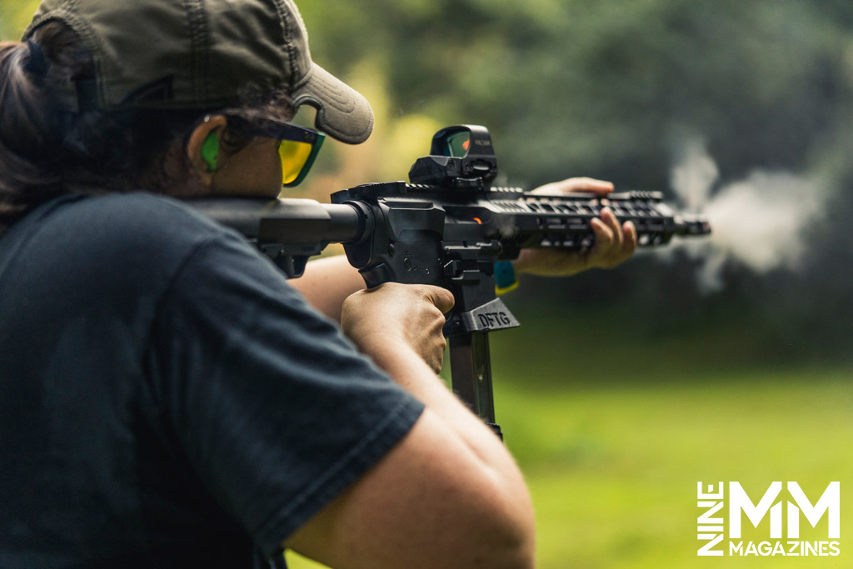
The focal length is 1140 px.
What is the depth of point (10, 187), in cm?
92.9
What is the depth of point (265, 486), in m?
0.809
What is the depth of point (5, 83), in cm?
95.1
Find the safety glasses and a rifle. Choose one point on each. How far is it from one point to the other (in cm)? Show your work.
Safety glasses: pixel (288, 146), depth ~ 105.2 cm
Rifle: pixel (447, 236), depth ~ 135.3 cm
Gap across the image ~ 16.7 cm
Depth gap = 135.3 - 105.2 = 30.1 cm
Distance = sqrt(gap across the image**2 + depth gap**2) = sqrt(16.7**2 + 30.1**2) = 34.4 cm
